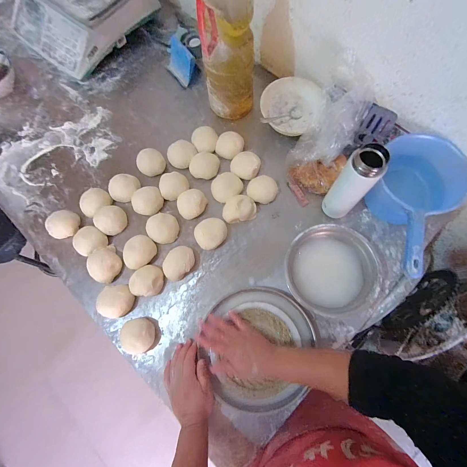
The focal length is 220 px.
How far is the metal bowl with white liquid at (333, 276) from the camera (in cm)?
47.6
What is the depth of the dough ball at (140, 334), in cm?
46.3
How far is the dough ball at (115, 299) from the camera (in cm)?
48.6
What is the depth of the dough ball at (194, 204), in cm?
53.7
